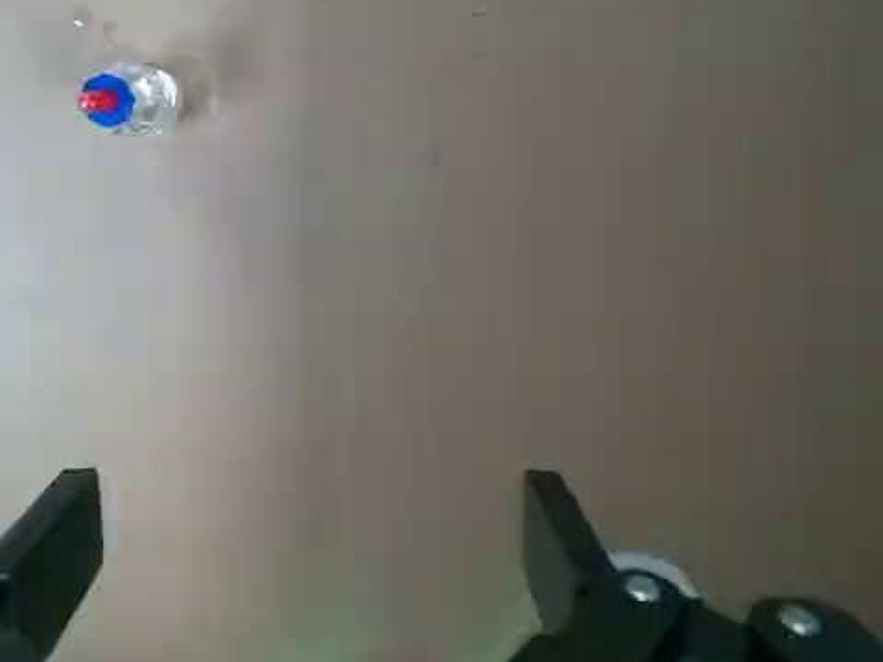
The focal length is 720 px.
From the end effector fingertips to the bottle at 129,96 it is 0.39 meters.
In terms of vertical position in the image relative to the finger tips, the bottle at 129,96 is further up.
